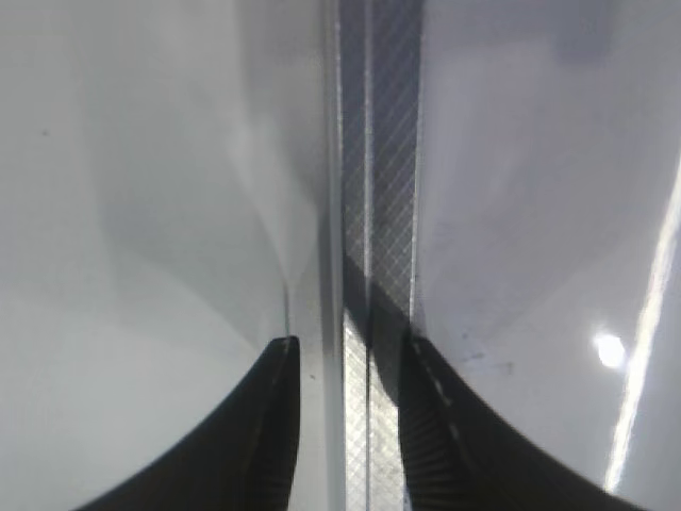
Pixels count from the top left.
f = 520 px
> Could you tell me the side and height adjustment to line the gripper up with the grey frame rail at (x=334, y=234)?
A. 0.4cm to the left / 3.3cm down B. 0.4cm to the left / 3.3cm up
B
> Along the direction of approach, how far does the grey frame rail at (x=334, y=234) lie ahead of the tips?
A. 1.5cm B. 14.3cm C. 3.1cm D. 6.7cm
A
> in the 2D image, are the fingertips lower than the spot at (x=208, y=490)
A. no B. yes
A
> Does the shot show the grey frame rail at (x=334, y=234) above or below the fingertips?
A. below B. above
B
